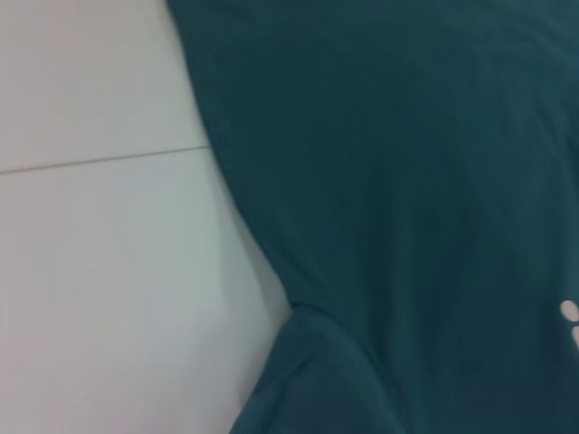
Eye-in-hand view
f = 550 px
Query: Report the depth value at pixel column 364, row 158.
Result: approximately 15.1 inches
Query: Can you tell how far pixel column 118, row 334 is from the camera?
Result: approximately 11.4 inches
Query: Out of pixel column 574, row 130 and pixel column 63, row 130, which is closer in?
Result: pixel column 63, row 130
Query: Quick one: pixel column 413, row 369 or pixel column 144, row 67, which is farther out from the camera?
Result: pixel column 144, row 67
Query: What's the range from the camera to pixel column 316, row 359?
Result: approximately 11.7 inches
